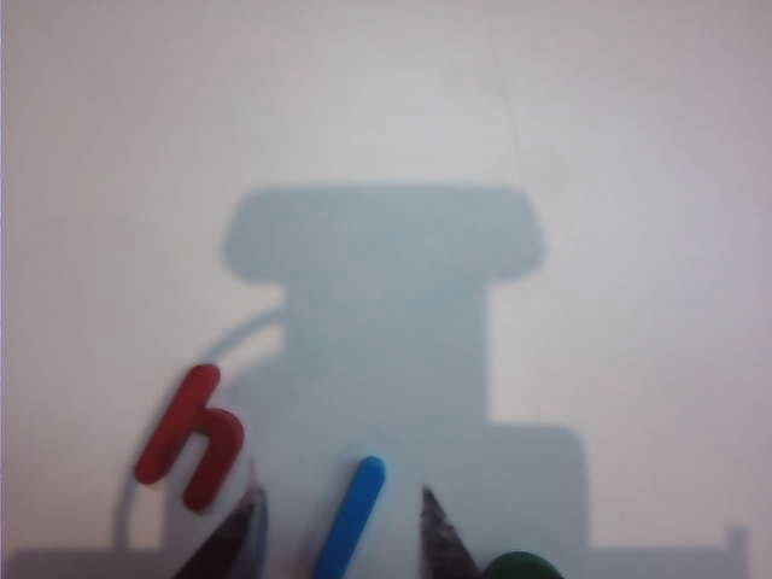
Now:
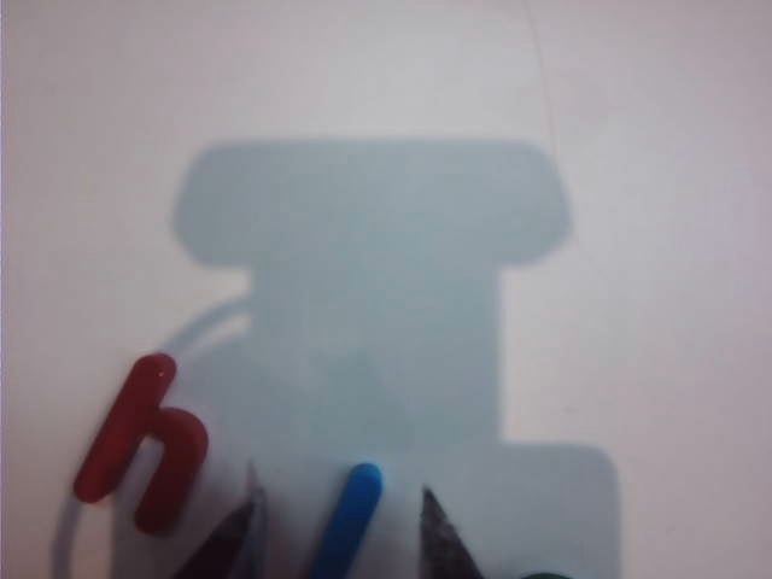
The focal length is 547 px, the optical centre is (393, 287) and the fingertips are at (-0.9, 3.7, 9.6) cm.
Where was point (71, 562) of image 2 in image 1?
[128, 536]
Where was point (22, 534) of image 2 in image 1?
[88, 512]
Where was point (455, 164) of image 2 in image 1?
[448, 205]
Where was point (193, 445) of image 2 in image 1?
[232, 440]
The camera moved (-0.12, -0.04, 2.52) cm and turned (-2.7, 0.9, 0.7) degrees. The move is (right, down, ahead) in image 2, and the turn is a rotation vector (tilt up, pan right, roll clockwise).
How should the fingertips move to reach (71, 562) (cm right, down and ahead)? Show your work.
In image 1: (128, 536)
Lens distortion: small
With the camera's turn undone = (128, 536) rotated by (2.7, -0.9, -0.7) degrees = (126, 510)
Parallax in x = 126 - 71 = 55 px
Pixels from centre = 126 - 393 = -267 px
Depth = (focal length · move right - pixels from centre · move ahead) / parallax = (547 · (-0.12) - (-267) · 2.52) / 55 = (-65.64 - (-672.84)) / 55 = 607.2 / 55 = 11.0 cm
Right of the camera = (x - centre x) · depth / focal length = (71 - 393) · 11.0 / 547 = -6.5 cm
Down from the camera = (y - centre y) · depth / focal length = (562 - 287) · 11.0 / 547 = 5.5 cm
From the fingertips = (right, down, depth) - fingertips = (-6.5, 5.5, 11.0) - (-0.9, 3.7, 9.6) = (-5.6, 1.8, 1.4) cm
Is that point where the fingertips would close? no
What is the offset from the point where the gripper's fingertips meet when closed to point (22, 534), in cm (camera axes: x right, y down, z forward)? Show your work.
In image 1: (88, 512)
Lens distortion: small
With the camera's turn undone = (88, 512) rotated by (2.7, -0.9, -0.7) degrees = (85, 488)
Parallax in x = 85 - 22 = 63 px
Pixels from centre = 85 - 393 = -308 px
Depth = (focal length · move right - pixels from centre · move ahead) / parallax = (547 · (-0.12) - (-308) · 2.52) / 63 = (-65.64 - (-776.16)) / 63 = 710.52 / 63 = 11.3 cm
Right of the camera = (x - centre x) · depth / focal length = (22 - 393) · 11.3 / 547 = -7.7 cm
Down from the camera = (y - centre y) · depth / focal length = (534 - 287) · 11.3 / 547 = 5.1 cm
From the fingertips = (right, down, depth) - fingertips = (-7.7, 5.1, 11.3) - (-0.9, 3.7, 9.6) = (-6.8, 1.4, 1.7) cm
Is that point where the fingertips would close? no
